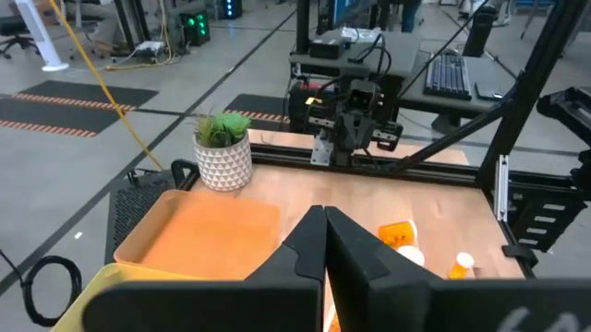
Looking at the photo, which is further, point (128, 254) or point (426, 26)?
point (426, 26)

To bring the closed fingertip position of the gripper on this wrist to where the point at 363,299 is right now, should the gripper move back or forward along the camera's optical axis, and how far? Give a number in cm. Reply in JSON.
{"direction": "back", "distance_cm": 4.8}

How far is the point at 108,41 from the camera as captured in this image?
4.133 metres

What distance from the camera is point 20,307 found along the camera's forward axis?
1.368 meters

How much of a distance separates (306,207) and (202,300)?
2.174 feet

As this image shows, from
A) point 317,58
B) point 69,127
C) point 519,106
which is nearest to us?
point 519,106

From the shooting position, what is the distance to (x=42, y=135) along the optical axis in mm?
2524

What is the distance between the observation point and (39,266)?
1.276 m

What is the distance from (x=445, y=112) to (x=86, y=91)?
3.637 m

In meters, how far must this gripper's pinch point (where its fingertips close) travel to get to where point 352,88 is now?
0.481

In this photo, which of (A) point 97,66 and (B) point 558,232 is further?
(A) point 97,66

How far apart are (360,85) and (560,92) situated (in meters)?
0.660

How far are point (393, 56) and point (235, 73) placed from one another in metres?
2.884

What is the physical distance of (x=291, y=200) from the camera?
0.710m

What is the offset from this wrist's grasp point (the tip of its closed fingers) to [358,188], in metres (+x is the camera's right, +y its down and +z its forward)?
(0.142, 0.030, 0.637)

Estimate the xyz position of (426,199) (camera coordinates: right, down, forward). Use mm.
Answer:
(310, 75, 719)

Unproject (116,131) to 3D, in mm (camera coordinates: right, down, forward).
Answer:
(-1577, -326, 2586)

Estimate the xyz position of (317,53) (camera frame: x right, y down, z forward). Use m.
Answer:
(0.072, -0.427, 1.108)

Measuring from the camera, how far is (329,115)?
600 mm

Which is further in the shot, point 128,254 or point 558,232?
point 558,232

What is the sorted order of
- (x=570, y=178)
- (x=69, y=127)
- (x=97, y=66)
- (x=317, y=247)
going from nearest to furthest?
1. (x=317, y=247)
2. (x=570, y=178)
3. (x=69, y=127)
4. (x=97, y=66)

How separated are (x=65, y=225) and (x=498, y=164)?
2.144 metres

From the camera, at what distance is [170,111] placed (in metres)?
2.887

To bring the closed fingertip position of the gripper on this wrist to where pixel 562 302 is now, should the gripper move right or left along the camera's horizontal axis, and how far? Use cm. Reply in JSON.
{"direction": "right", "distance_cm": 2.1}

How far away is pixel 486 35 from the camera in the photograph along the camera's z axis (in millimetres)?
2222

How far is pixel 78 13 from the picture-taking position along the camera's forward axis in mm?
3945

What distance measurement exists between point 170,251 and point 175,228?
0.199ft
